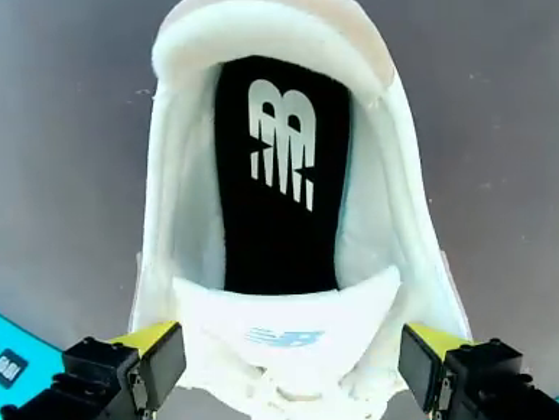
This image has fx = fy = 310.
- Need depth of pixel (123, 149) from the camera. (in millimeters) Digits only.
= 183
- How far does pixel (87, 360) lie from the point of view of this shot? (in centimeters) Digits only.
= 6.0
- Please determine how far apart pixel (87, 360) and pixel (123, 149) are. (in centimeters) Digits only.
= 15.6
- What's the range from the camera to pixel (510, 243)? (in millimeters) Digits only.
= 175
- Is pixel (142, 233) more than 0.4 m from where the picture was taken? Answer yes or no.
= no
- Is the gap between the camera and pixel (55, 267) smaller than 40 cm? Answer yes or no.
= yes
